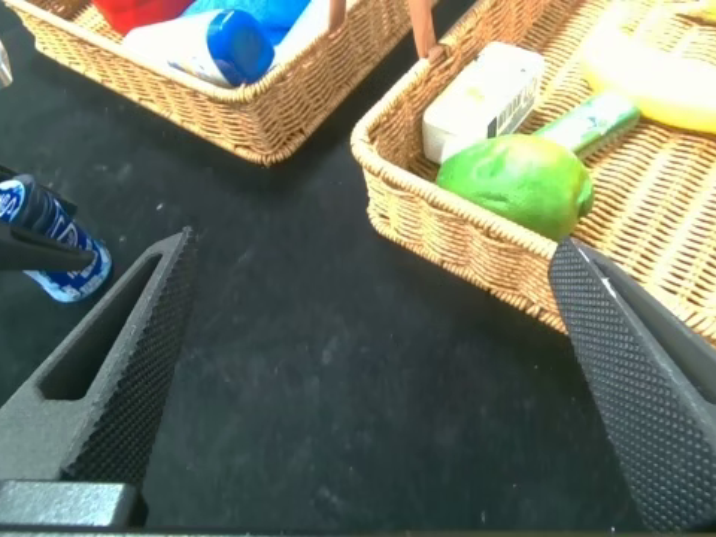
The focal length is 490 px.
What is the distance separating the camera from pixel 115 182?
39.1 cm

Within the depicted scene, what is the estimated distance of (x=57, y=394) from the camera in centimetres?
8.1

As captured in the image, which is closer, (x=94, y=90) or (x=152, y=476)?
(x=152, y=476)

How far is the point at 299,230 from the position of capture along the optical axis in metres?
0.33

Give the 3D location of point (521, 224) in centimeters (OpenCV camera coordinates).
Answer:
(8.0, -2.2, 24.3)

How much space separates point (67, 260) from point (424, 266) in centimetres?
22.2

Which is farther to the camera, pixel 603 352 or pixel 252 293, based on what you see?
pixel 252 293

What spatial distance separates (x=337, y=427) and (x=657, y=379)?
0.644 feet

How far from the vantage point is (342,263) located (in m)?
0.31

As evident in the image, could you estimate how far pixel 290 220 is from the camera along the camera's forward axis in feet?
1.11

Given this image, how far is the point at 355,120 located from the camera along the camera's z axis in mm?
378

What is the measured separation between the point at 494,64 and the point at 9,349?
378 mm

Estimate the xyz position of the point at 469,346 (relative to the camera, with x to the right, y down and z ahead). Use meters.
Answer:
(0.061, 0.044, 0.271)

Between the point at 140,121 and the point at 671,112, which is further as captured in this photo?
the point at 140,121

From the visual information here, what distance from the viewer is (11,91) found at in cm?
49.0

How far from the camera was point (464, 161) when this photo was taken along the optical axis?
26.2cm

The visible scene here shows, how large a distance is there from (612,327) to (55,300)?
356 mm

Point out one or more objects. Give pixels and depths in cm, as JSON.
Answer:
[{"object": "white packet", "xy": [484, 96], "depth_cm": 30.1}]
